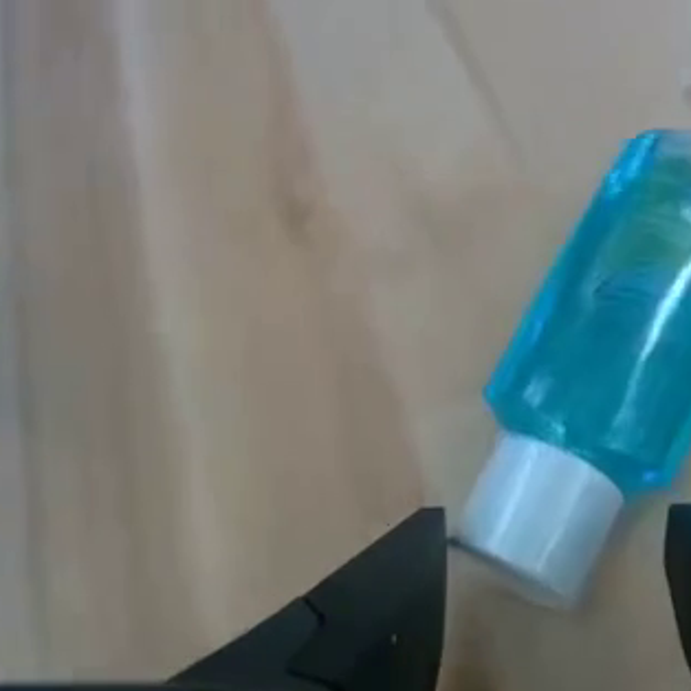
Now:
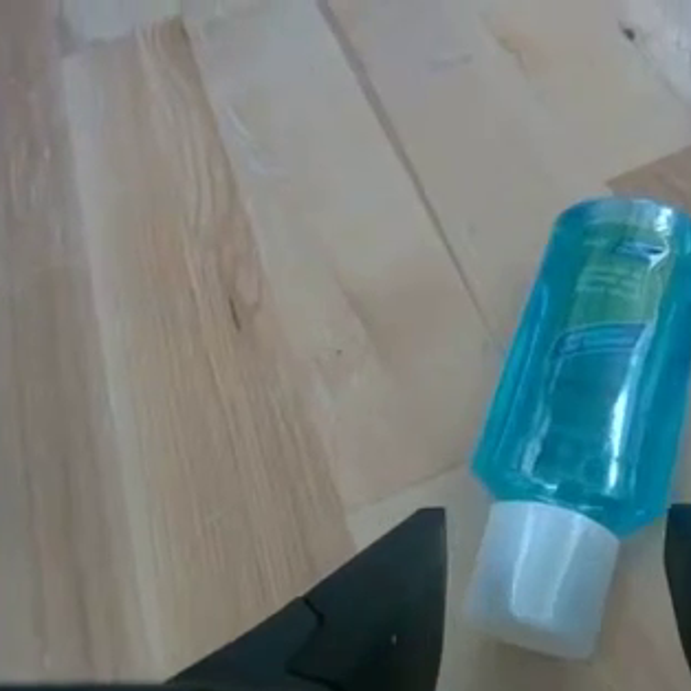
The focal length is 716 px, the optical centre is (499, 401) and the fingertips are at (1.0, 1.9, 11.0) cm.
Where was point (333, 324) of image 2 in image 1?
[391, 227]
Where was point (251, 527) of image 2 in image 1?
[306, 425]
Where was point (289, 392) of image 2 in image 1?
[345, 296]
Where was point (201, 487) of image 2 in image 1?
[254, 385]
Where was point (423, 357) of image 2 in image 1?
[483, 259]
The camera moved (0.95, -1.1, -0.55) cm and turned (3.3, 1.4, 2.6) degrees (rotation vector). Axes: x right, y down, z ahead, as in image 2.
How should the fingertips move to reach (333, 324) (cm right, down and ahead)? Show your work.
Match in image 1: (391, 227)
Lens distortion: small
Without the rotation = (391, 227) rotated by (-3.3, -1.4, -2.6) degrees = (368, 275)
Disparity in y = 275 - 324 = -49 px
Pixels from centre = 275 - 401 = -126 px
Depth = (focal length · move down - pixels from centre · move ahead) / disparity = (716 · (-1.1) - (-126) · (-0.55)) / (-49) = (-787.6 - 69.3) / (-49) = -856.9 / (-49) = 17.5 cm
Right of the camera = (x - centre x) · depth / focal length = (333 - 499) · 17.5 / 716 = -4.1 cm
Down from the camera = (y - centre y) · depth / focal length = (324 - 401) · 17.5 / 716 = -1.9 cm
From the fingertips = (right, down, depth) - fingertips = (-4.1, -1.9, 17.5) - (1.0, 1.9, 11.0) = (-5.1, -3.8, 6.5) cm
Would closing now pinch that exact spot? no
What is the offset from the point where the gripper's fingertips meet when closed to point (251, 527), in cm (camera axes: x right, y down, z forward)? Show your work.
Match in image 1: (306, 425)
Lens distortion: small
Without the rotation = (306, 425) rotated by (-3.3, -1.4, -2.6) degrees = (289, 476)
Disparity in y = 476 - 527 = -51 px
Pixels from centre = 476 - 401 = 75 px
Depth = (focal length · move down - pixels from centre · move ahead) / disparity = (716 · (-1.1) - 75 · (-0.55)) / (-51) = (-787.6 - (-41.25)) / (-51) = -746.35 / (-51) = 14.6 cm
Right of the camera = (x - centre x) · depth / focal length = (251 - 499) · 14.6 / 716 = -5.1 cm
Down from the camera = (y - centre y) · depth / focal length = (527 - 401) · 14.6 / 716 = 2.6 cm
From the fingertips = (right, down, depth) - fingertips = (-5.1, 2.6, 14.6) - (1.0, 1.9, 11.0) = (-6.1, 0.7, 3.6) cm
Would closing now pinch that exact spot? no
